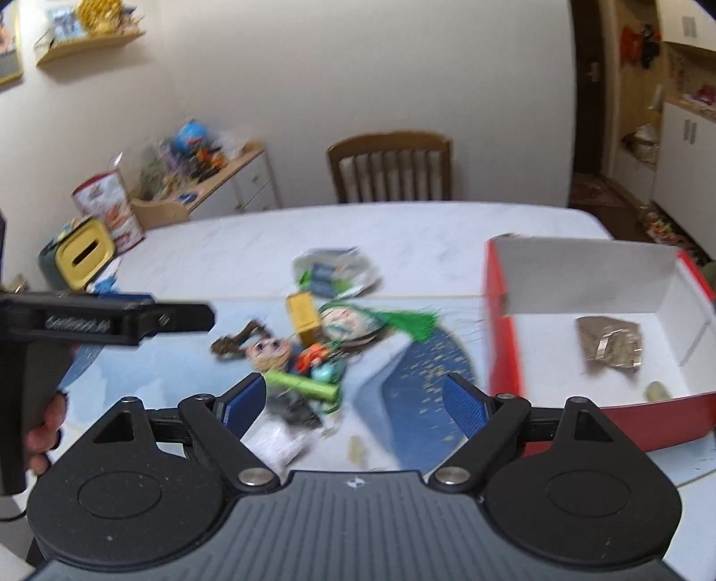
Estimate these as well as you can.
The image puts the crumpled brown packet located at x=611, y=343 at a depth of 27.5 cm.
Along the camera's viewing axis, the blue mat located at x=403, y=371 is 35.6 cm out.
Measured point to point, the blue mat located at x=403, y=371 and point x=566, y=69 are 130.8 cm apart.
The range from the camera to point x=343, y=364 is 36.3 cm.
Measured from the camera, point x=318, y=410 is 33.4 cm away.
Taking depth into account, the crumpled brown packet located at x=611, y=343 and point x=200, y=320 are 37.7 cm apart.
Between point x=566, y=69 and point x=447, y=275, the one lying at greater depth is point x=566, y=69.
Out of point x=503, y=57 and point x=377, y=418, closest to the camera is point x=377, y=418.
